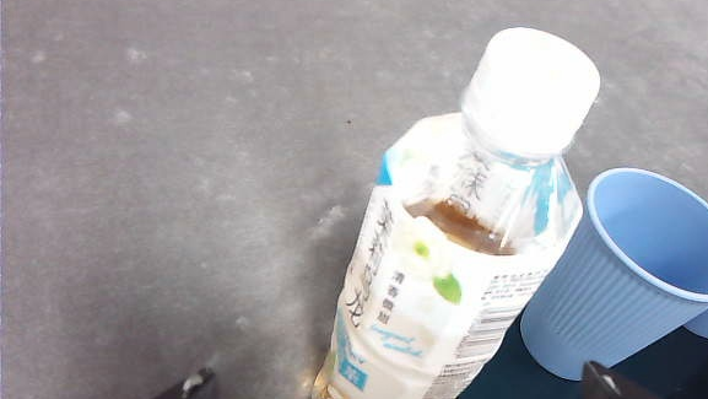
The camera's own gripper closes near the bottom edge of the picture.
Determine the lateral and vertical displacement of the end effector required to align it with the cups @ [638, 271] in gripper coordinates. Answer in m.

0.103 m to the right and 0.025 m down

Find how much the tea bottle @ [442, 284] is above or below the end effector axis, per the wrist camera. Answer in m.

0.005 m up

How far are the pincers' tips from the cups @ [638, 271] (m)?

approximately 0.162 m

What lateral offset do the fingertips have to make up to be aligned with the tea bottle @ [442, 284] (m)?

0.011 m to the right

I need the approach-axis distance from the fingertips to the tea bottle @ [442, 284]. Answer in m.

approximately 0.043 m

